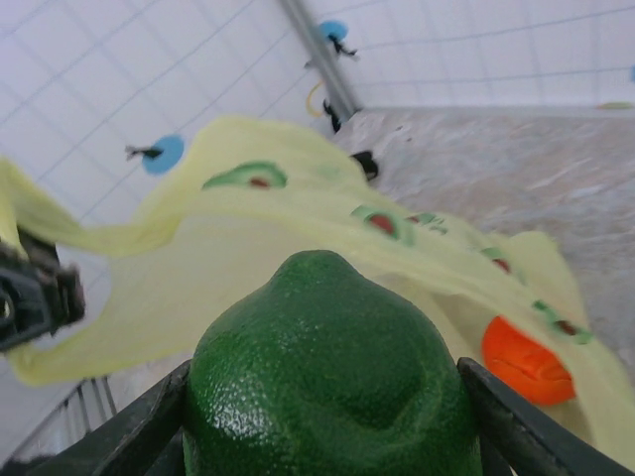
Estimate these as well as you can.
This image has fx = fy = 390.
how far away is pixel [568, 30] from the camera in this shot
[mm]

472 millimetres.

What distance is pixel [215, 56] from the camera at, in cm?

69.2 centimetres.

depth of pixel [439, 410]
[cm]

7.3 centimetres.

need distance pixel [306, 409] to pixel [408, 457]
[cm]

2.0 centimetres.

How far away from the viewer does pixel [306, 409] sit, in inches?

2.7 inches.

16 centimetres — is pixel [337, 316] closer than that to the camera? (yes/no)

Yes.

